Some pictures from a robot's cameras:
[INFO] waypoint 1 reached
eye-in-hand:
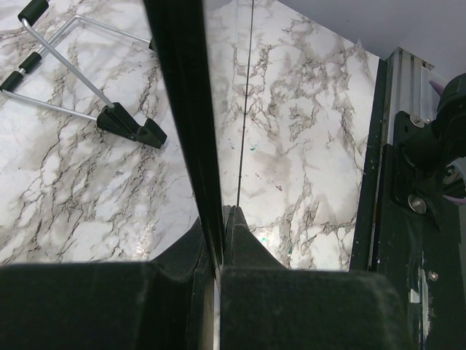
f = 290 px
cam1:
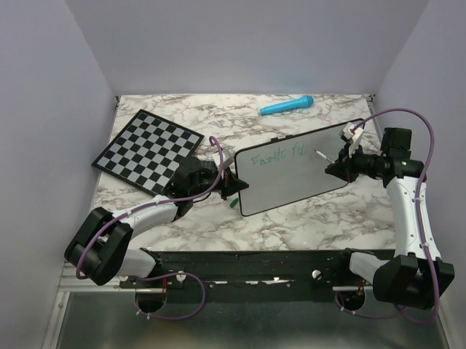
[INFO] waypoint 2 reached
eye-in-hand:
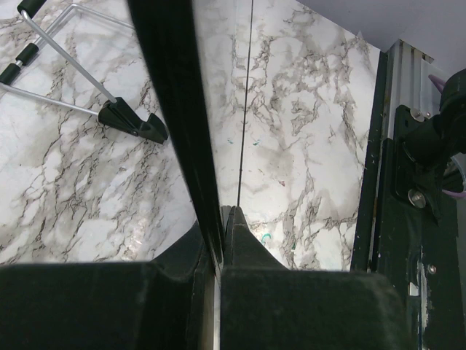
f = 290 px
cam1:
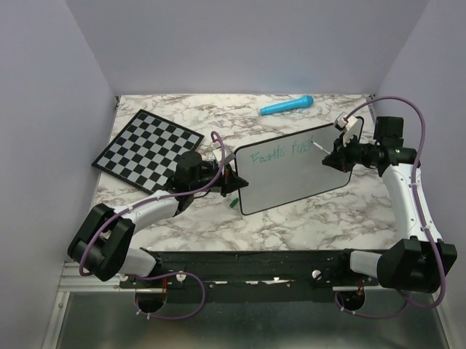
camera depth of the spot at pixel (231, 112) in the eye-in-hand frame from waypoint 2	38cm
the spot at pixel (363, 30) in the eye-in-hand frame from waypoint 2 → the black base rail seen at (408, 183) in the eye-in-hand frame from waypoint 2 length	40cm
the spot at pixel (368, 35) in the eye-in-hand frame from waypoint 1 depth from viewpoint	62cm
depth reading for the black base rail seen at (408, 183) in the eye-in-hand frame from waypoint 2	41cm
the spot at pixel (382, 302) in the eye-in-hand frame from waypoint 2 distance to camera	3cm
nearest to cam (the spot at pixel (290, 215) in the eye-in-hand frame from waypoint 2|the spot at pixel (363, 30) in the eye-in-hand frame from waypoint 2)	The spot at pixel (290, 215) in the eye-in-hand frame from waypoint 2
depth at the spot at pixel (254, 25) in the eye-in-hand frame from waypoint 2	48cm
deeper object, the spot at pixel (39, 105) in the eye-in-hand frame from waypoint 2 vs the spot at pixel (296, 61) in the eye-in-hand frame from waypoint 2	The spot at pixel (296, 61) in the eye-in-hand frame from waypoint 2
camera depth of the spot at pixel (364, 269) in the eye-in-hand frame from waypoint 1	34cm
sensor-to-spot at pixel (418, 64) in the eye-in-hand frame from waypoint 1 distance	62cm
